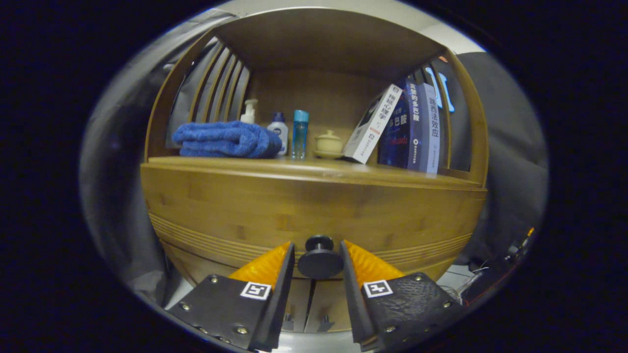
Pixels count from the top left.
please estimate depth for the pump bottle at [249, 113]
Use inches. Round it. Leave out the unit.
15

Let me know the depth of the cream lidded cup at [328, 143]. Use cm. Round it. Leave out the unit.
38

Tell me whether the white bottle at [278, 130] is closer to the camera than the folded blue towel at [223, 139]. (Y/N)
N.

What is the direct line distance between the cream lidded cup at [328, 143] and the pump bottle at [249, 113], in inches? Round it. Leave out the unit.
10

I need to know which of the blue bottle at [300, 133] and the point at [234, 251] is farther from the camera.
blue bottle at [300, 133]

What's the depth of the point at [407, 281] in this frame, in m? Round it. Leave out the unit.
0.06

